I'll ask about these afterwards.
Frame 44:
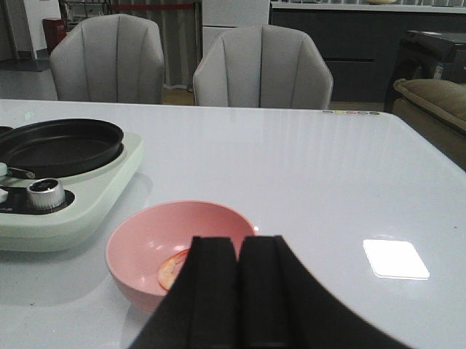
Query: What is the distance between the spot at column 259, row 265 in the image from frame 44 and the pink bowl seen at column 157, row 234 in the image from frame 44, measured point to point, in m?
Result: 0.291 meters
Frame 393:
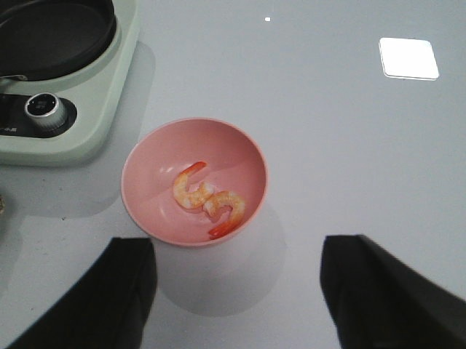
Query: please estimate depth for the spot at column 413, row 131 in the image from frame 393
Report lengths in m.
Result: 0.436 meters
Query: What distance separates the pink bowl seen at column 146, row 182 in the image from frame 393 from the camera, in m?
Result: 0.358 meters
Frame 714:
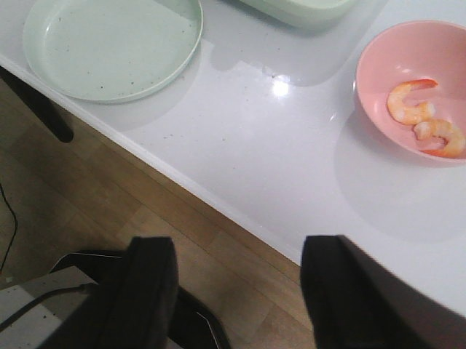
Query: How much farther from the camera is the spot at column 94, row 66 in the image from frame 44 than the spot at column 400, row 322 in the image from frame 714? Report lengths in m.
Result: 1.532 meters
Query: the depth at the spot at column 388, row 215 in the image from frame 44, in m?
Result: 0.482 meters
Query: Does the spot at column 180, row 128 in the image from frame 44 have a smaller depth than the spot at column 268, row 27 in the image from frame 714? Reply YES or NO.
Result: NO
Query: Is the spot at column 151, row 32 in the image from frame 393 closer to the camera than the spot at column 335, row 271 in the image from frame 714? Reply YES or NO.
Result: NO
